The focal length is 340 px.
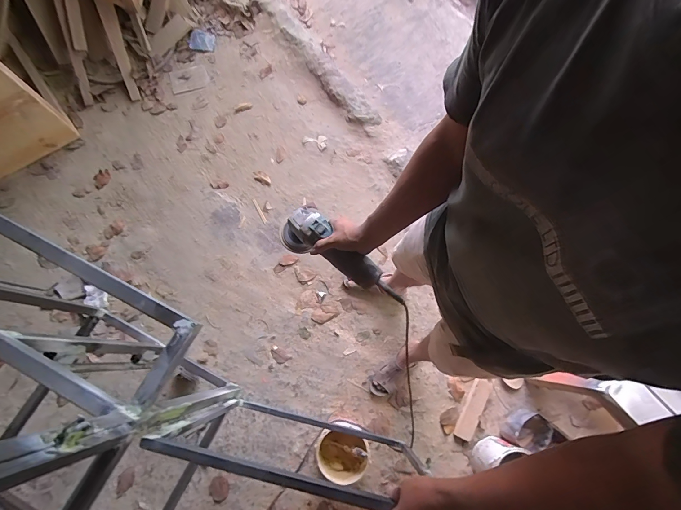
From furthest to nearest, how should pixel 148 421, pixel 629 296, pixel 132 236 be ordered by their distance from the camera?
1. pixel 132 236
2. pixel 148 421
3. pixel 629 296

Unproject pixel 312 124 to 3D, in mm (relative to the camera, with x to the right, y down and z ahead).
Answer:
(-145, -681, 1745)

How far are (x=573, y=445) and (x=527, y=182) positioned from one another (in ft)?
1.013

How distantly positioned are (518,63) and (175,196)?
1670 millimetres

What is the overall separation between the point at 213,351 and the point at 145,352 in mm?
396

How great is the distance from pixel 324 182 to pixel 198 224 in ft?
2.083

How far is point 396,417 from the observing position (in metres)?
1.360

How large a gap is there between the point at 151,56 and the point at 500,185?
2202mm

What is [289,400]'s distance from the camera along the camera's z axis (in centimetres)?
138.1

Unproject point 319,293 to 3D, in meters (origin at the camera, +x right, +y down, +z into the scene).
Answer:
(-0.095, 0.175, 1.512)

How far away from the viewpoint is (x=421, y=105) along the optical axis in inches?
68.87

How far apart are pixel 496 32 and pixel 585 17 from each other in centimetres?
7.7

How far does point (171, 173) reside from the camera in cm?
164.6

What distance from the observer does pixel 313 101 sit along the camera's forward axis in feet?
5.866

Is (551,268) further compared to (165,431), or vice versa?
(165,431)

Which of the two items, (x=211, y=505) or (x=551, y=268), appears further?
(x=211, y=505)

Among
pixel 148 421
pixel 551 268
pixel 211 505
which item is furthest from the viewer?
pixel 211 505

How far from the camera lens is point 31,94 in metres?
1.488

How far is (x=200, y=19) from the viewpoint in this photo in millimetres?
1894

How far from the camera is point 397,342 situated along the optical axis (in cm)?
145.3

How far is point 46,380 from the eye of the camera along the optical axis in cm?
55.9

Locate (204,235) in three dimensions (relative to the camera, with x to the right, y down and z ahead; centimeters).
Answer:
(-63.7, -9.4, 157.6)

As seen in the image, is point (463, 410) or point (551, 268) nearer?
point (551, 268)
